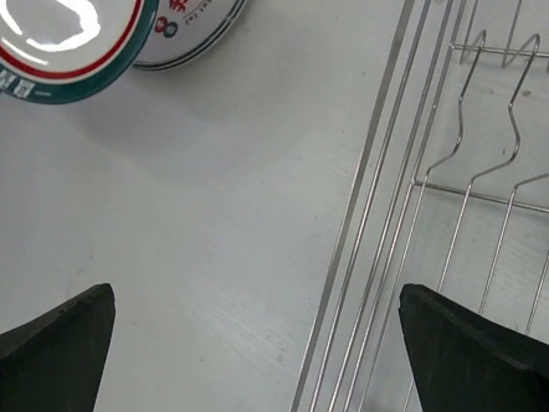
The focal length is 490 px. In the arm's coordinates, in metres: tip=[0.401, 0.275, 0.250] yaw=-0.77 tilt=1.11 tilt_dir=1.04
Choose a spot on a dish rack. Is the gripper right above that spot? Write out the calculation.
Dish rack: at (416, 232)
Spot straight below the gripper: (400, 313)
Gap right in the image ≈ 0.017 m
Gap up in the image ≈ 0.062 m
Image right, in the arm's axes = (cos(yaw), sin(yaw)) = (cos(-0.77), sin(-0.77)) = (0.718, -0.696)
Image up, in the arm's axes = (-sin(yaw), cos(yaw)) = (0.696, 0.718)
Move = gap right · image right + gap up · image up = 0.017 · (0.718, -0.696) + 0.062 · (0.696, 0.718) = (0.055, 0.033) m
Goal = tip + move = (0.401, 0.275) + (0.055, 0.033) = (0.456, 0.308) m
Distance to move = √(0.055² + 0.033²) = 0.064 m
Lined up (within 0.02 m)? 0.064 ≥ 0.02, so no
